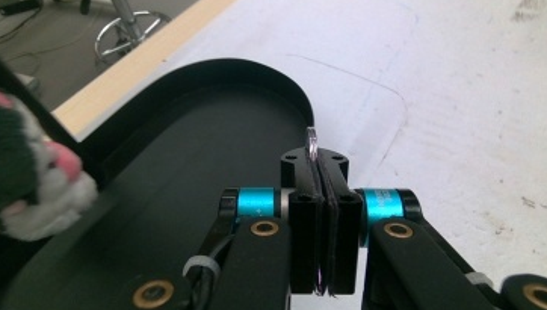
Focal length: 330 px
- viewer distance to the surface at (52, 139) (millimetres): 211
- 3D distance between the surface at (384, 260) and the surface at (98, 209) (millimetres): 242
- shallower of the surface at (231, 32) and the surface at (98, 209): surface at (98, 209)
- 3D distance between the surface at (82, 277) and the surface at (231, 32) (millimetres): 272
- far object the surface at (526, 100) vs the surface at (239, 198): surface at (526, 100)
